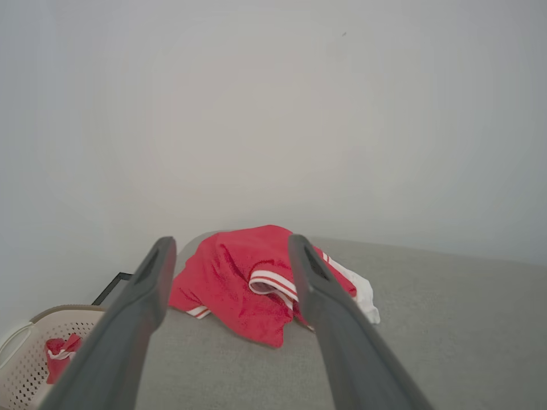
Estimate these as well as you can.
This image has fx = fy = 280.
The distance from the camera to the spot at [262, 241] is 381 mm.
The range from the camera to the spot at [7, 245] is 490 mm.
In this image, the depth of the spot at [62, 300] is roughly 654 mm.
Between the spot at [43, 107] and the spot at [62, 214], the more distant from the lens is the spot at [62, 214].
